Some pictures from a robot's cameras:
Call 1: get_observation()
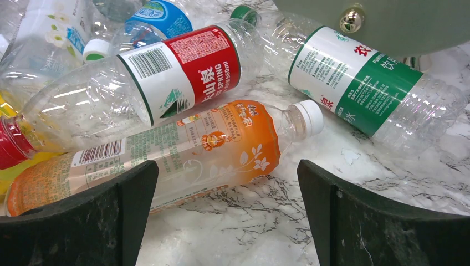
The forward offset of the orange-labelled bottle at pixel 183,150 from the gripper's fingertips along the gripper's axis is 1.1 centimeters.
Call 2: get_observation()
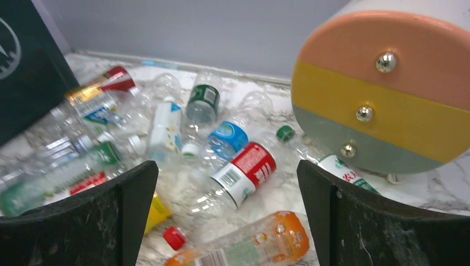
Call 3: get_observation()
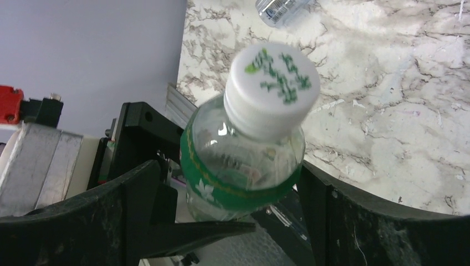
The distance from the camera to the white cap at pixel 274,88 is 7.6 centimeters.
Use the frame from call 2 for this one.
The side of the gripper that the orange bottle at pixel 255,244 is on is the right.
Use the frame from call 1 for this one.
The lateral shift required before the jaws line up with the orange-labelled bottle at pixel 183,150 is 2.8 centimeters left.
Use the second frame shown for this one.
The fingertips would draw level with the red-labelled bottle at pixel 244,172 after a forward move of 10.4 centimeters.
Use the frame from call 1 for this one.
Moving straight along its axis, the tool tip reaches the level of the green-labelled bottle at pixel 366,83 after 6.5 centimeters.
